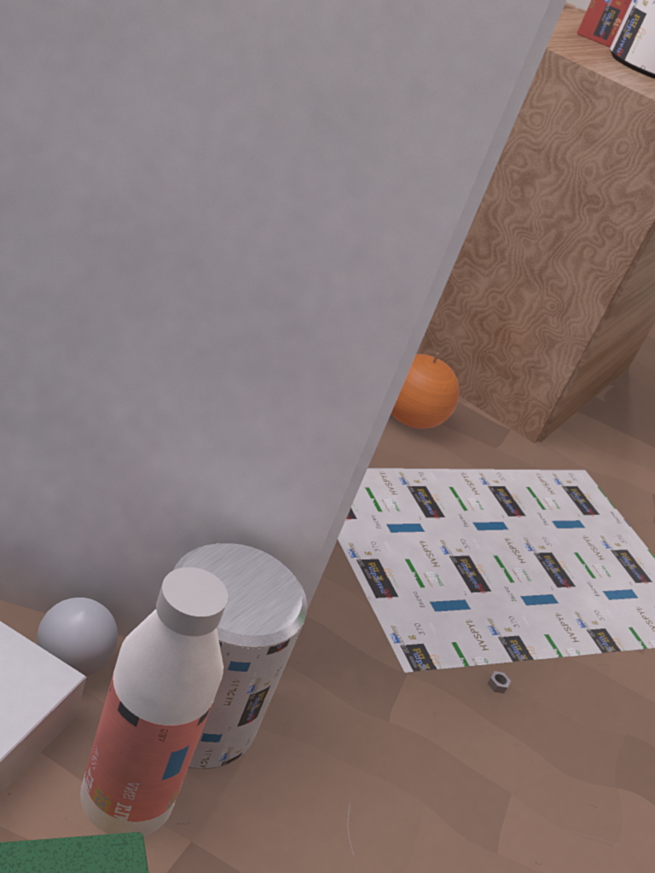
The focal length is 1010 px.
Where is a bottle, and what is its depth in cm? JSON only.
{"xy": [156, 707], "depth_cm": 46.0}
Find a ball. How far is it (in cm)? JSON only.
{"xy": [79, 634], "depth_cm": 56.1}
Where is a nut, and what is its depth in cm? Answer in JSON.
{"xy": [501, 679], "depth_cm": 69.1}
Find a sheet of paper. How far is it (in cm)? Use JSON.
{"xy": [498, 566], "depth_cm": 79.5}
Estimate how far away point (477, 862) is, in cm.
57.2
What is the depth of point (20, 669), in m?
0.54
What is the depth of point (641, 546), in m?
0.88
